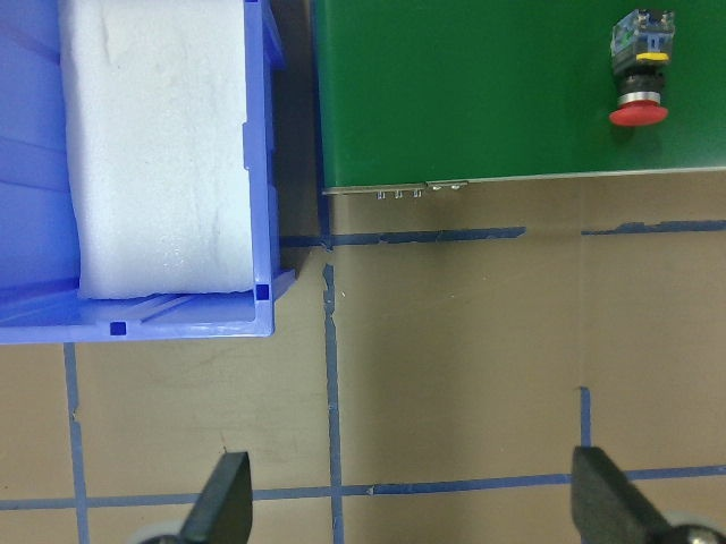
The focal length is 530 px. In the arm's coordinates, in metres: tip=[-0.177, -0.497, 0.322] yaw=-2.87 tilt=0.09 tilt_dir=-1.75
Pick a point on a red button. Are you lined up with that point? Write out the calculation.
Red button: pixel (638, 69)
Spot straight below the gripper: (368, 325)
Gap right in the image ≈ 0.196 m
Gap up in the image ≈ 0.194 m
Image right, in the arm's axes = (cos(yaw), sin(yaw)) = (cos(-2.87), sin(-2.87)) = (-0.963, -0.268)
Image up, in the arm's axes = (-sin(yaw), cos(yaw)) = (0.268, -0.963)
Move = gap right × image right + gap up × image up = 0.196 × (-0.963, -0.268) + 0.194 × (0.268, -0.963) = (-0.137, -0.239) m
Target = tip + move = (-0.177, -0.497) + (-0.137, -0.239) = (-0.314, -0.736) m
Length of the move = √((-0.137)² + (-0.239)²) = 0.275 m
Lined up (within 0.02 m)? 0.275 ≥ 0.02, so no
